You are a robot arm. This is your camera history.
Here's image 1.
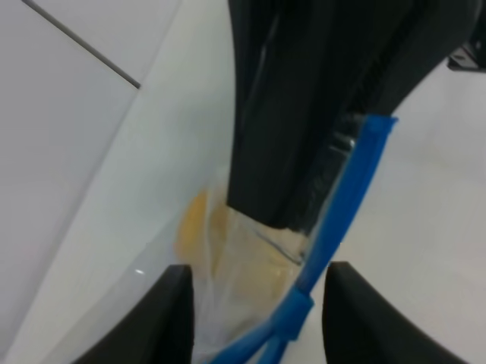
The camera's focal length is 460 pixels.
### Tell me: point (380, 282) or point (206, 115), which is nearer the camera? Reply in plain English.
The closer one is point (380, 282).

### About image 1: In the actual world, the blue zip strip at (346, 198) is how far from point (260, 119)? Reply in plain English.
Around 0.026 m, point to point.

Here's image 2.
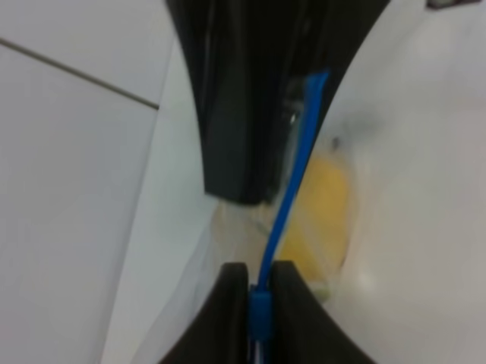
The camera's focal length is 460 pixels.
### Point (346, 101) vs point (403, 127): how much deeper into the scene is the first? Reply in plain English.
Around 0.048 m deeper.

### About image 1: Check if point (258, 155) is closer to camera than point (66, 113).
yes

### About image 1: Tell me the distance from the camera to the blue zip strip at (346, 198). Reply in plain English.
Roughly 0.096 m from the viewpoint.

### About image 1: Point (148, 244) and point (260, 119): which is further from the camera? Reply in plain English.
Point (148, 244) is the more distant one.

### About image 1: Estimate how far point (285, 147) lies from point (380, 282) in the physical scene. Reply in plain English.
approx 0.176 m

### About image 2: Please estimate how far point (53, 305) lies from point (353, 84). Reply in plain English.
~0.363 m

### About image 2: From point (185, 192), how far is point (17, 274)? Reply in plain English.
Looks like 0.177 m.

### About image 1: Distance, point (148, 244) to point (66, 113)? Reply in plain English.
The distance is about 0.182 m.

